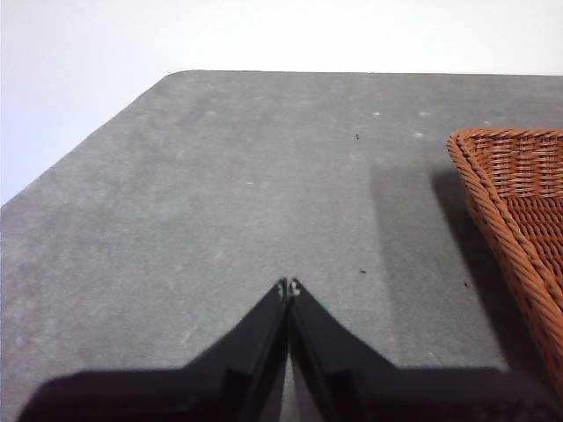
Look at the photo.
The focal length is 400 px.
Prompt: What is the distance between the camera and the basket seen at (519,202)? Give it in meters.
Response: It's 0.352 meters away.

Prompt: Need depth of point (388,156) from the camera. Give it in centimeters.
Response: That's 45.4 centimeters.

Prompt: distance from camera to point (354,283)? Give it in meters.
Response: It's roughly 0.293 meters from the lens.

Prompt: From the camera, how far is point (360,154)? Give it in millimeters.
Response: About 459 millimeters from the camera.

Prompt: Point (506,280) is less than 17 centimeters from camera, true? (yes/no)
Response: No.

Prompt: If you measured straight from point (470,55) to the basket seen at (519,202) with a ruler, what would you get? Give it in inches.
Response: 17.5 inches

